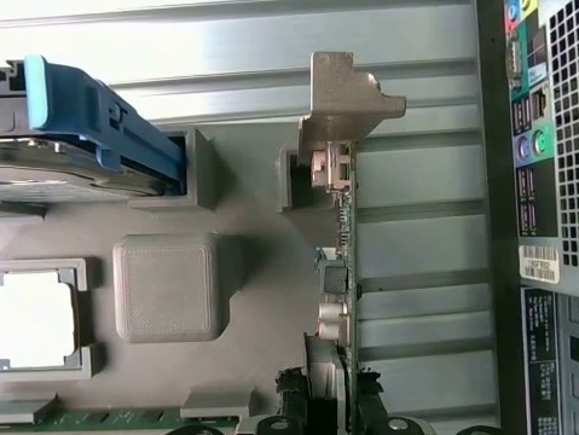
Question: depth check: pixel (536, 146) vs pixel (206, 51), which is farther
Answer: Pixel (206, 51).

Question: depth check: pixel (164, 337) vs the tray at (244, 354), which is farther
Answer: The tray at (244, 354).

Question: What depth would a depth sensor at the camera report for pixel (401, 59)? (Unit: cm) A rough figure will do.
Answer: 27 centimeters.

